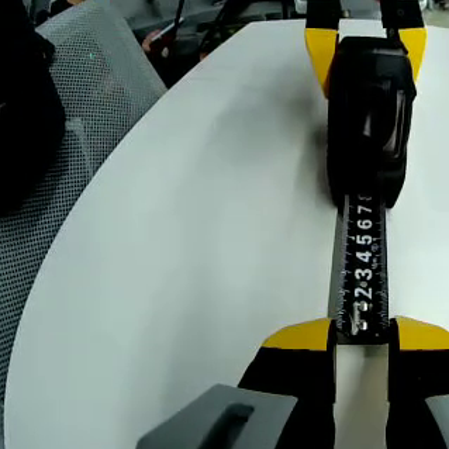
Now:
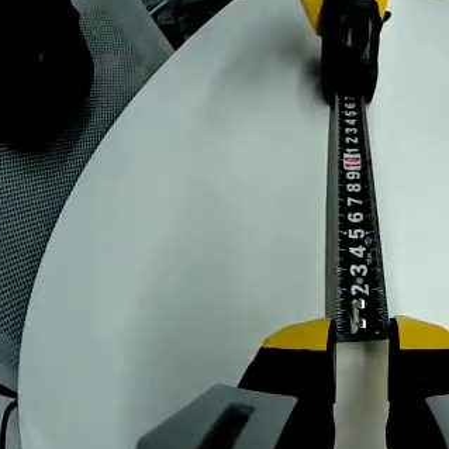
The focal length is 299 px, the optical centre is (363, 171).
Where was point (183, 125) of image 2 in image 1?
[156, 212]
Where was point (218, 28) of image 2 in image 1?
[220, 65]
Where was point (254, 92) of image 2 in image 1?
[245, 171]
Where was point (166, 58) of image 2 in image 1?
[158, 97]
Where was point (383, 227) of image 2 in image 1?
hidden
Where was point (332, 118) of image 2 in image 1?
[342, 234]
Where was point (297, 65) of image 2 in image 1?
[305, 125]
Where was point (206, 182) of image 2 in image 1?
[176, 310]
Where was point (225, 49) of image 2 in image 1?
[222, 97]
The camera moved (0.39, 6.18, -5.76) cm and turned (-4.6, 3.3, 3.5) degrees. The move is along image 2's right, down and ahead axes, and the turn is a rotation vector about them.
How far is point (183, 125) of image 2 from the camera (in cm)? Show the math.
In image 1: (156, 212)
Lens distortion: too large to triangulate
Estimated depth ≈ 21.6 cm
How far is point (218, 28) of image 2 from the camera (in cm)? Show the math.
In image 1: (220, 65)
Lens distortion: too large to triangulate
Estimated depth ≈ 37.3 cm
